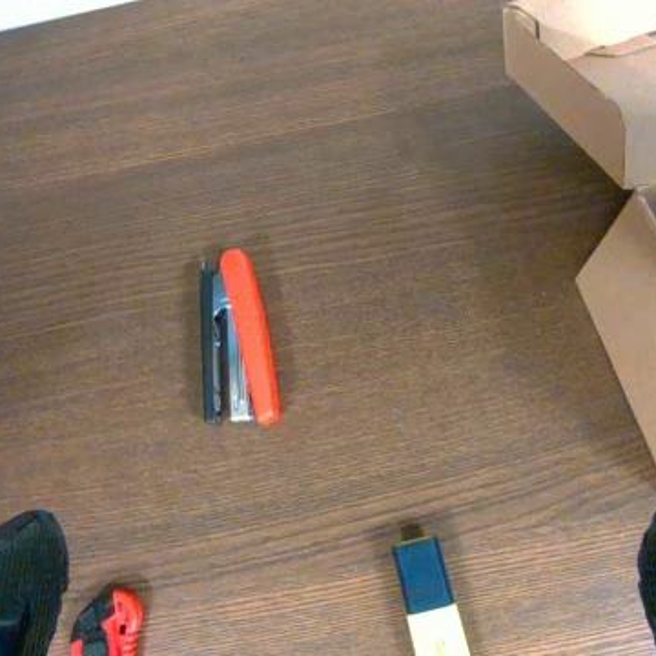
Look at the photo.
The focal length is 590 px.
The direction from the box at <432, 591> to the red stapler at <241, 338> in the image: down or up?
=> up
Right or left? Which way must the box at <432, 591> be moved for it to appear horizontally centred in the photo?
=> left
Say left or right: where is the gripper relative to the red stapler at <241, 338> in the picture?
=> right
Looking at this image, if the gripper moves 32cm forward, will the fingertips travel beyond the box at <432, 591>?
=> Yes
